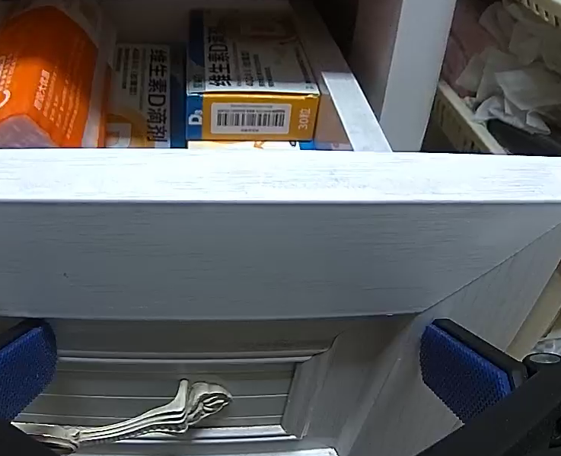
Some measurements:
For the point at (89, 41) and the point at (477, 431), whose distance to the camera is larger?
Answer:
The point at (89, 41)
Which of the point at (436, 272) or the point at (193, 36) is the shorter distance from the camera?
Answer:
The point at (436, 272)
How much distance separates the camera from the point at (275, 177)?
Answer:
3.7 in
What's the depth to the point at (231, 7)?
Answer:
13.5 in
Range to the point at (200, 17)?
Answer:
13.0 in
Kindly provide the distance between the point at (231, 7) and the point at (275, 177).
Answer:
11.2 in
